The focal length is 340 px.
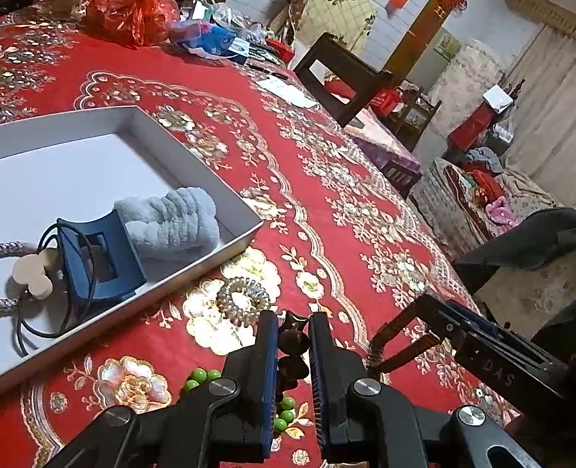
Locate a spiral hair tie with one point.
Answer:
(242, 296)

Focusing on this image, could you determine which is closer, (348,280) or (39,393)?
(39,393)

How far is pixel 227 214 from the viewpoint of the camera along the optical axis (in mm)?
311

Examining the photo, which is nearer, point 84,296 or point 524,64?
point 84,296

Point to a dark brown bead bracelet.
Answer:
(291, 342)

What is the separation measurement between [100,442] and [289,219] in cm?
33.8

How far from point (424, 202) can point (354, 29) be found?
1745 mm

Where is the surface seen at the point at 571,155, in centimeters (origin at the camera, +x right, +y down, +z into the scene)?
(275.8, -79.0, 239.7)

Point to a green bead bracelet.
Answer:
(200, 375)

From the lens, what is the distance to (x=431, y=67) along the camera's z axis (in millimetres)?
3356

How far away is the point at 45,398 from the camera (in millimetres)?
137

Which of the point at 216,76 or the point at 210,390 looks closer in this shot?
the point at 210,390

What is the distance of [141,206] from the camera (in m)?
0.233

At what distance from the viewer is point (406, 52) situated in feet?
10.365

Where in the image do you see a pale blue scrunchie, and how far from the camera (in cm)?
[173,224], 23.4 cm

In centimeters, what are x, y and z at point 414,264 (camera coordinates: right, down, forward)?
(17.8, 4.2, 45.8)

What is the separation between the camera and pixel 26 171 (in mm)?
236

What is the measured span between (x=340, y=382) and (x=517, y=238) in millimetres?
1267

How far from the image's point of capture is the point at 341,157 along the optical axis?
0.625 meters

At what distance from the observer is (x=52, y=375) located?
149 mm

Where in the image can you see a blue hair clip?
[95, 257]

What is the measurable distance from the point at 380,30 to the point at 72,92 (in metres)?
3.371
